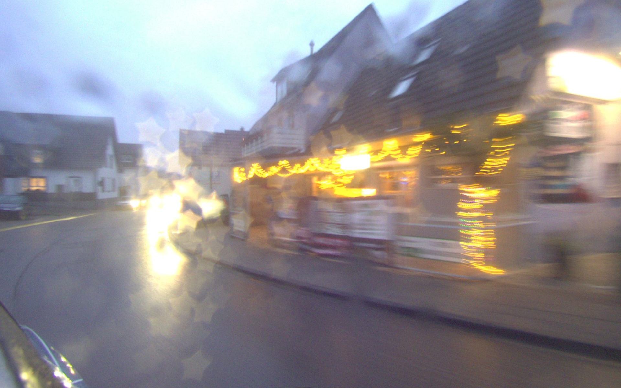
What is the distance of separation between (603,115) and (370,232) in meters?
5.23

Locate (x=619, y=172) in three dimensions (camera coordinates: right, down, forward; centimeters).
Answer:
(677, -42, 697)

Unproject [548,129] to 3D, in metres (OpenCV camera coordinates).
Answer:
(3.93, -1.00, 5.22)

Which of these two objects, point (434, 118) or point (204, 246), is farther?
point (204, 246)

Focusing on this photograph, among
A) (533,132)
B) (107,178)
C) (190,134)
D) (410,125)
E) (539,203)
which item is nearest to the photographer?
(533,132)

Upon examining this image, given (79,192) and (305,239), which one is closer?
(305,239)

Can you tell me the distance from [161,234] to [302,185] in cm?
682

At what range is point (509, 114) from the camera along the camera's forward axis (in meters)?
5.60

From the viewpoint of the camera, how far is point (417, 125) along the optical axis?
7953 mm

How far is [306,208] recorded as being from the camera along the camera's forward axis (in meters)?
7.91

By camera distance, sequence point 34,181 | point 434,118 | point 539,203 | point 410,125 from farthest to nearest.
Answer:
point 34,181, point 410,125, point 434,118, point 539,203

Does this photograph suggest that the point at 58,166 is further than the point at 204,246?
Yes

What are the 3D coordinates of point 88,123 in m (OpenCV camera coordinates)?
(-24.93, -7.77, 37.05)

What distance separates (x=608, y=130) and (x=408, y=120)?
161 inches

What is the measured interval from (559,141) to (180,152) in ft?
64.2

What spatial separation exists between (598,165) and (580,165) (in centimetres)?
75

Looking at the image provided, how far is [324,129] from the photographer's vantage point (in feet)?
49.6

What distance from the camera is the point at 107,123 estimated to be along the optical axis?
3767 centimetres

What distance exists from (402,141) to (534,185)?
11.0ft

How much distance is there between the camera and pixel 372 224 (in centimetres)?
653

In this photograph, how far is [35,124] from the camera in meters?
35.2

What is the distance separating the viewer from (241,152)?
22.1 meters

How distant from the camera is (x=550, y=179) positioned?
6005 mm
